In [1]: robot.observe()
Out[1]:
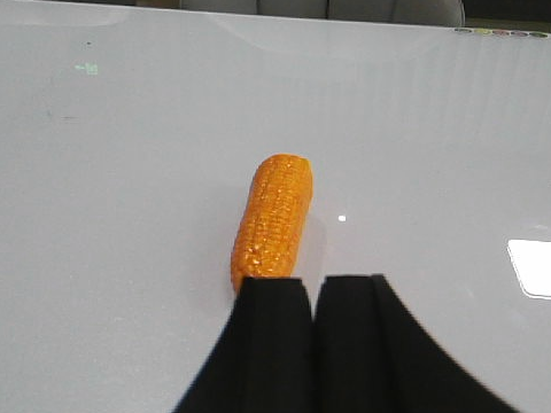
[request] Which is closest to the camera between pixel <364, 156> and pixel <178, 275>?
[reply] Pixel <178, 275>.
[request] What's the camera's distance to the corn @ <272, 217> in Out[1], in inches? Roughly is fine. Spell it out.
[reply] Fourteen inches.
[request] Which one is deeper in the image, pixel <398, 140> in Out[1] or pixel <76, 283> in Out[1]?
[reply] Pixel <398, 140> in Out[1].
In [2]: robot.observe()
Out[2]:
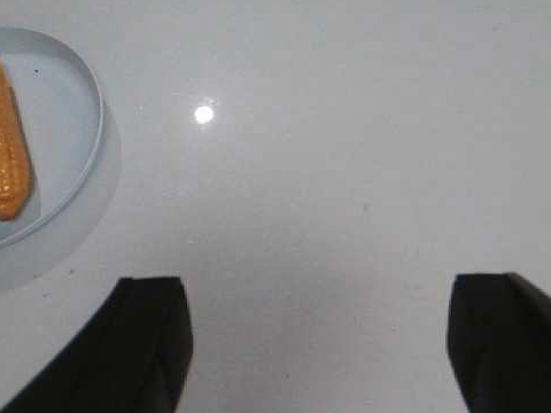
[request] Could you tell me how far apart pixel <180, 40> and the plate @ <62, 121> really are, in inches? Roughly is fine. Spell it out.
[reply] Four inches.
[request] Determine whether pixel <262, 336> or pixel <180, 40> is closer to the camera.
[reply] Pixel <262, 336>.
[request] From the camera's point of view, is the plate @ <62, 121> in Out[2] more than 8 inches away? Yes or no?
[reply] Yes.
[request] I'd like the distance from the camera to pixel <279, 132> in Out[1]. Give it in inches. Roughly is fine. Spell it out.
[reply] Twenty-one inches.
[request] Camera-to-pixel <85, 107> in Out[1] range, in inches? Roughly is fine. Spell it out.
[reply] Twenty-two inches.
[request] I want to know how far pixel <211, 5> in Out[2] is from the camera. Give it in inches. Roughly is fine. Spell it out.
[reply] Eighteen inches.
